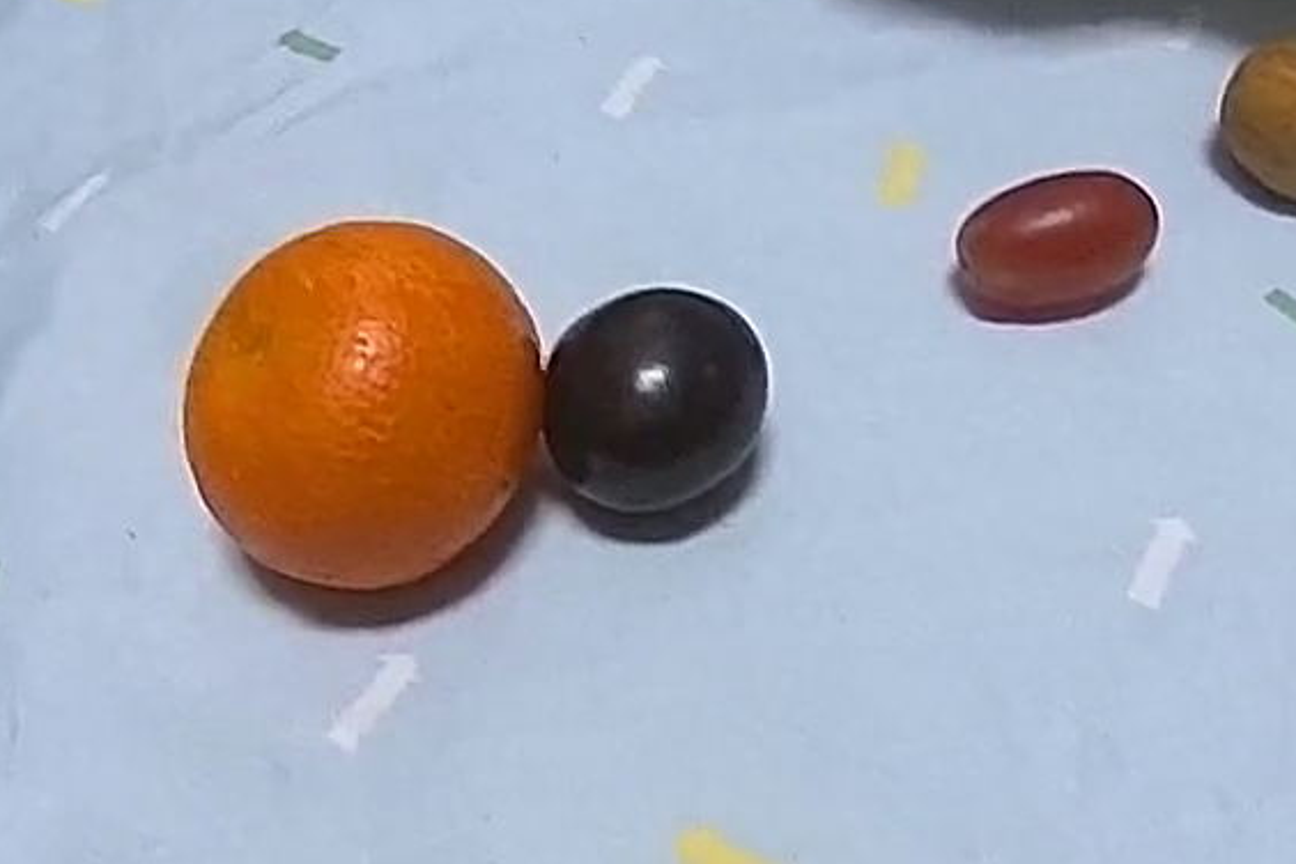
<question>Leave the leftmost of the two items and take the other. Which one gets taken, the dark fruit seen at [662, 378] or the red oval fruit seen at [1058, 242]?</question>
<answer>the red oval fruit</answer>
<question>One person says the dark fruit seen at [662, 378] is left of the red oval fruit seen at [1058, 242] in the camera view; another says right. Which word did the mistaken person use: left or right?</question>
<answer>right</answer>
